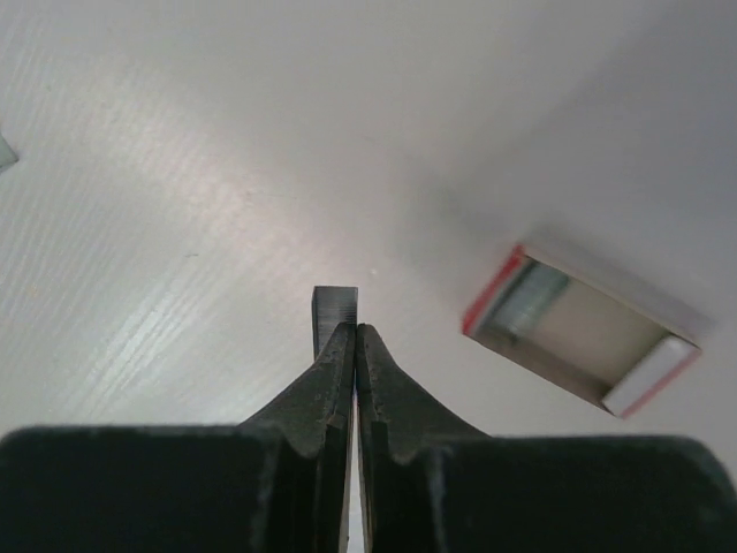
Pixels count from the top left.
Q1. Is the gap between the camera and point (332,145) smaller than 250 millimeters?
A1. Yes

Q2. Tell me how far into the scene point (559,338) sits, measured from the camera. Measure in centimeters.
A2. Its depth is about 17.9 centimeters.

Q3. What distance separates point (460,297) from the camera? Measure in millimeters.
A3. Looks like 181 millimeters.

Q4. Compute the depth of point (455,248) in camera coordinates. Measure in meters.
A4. It's roughly 0.172 meters from the lens.

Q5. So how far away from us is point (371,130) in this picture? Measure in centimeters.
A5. Point (371,130) sits about 16.0 centimeters away.

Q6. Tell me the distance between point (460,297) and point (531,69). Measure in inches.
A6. approx 3.1 inches

